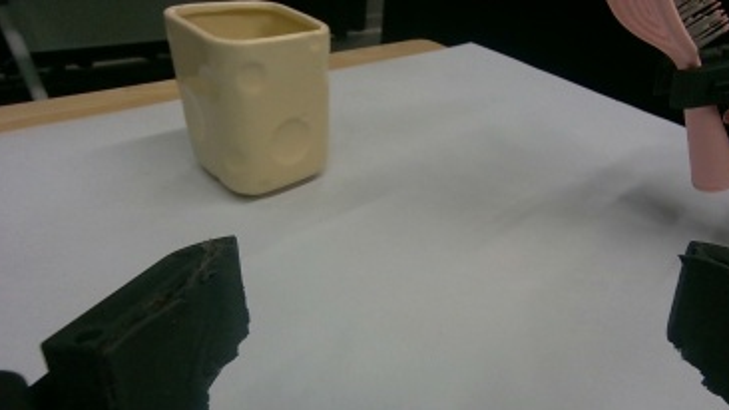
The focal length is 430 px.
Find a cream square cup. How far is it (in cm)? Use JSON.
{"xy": [249, 46], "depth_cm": 24.3}
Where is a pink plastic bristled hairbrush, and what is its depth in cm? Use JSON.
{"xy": [658, 20], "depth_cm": 24.2}
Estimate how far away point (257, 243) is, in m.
0.278
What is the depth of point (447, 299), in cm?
26.4
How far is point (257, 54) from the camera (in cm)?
24.8
